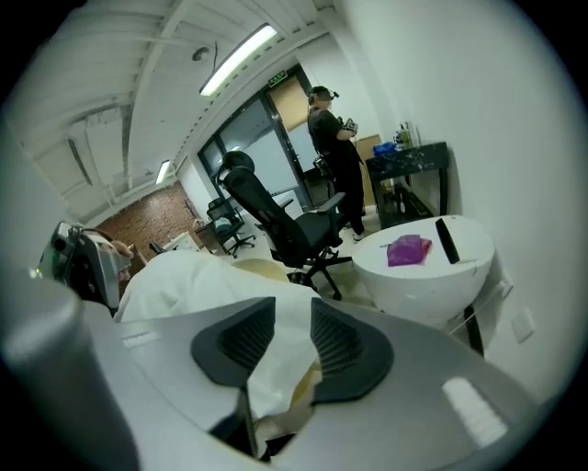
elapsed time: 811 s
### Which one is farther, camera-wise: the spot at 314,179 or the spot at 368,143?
The spot at 314,179.

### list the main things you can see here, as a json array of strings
["gripper", "white cloth", "office chairs", "standing person", "white table", "purple package", "black side table", "ceiling lights", "brick wall", "wall outlet"]

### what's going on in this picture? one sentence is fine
a gripper is held over some white fabric in an office-like room, with a black office chair, a white table and a person in dark clothes standing in the background.

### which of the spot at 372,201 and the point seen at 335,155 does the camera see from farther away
The spot at 372,201.

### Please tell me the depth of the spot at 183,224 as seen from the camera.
3.86 m.

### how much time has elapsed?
811 seconds

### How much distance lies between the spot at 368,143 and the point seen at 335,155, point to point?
1.04 m.

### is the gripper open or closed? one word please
open

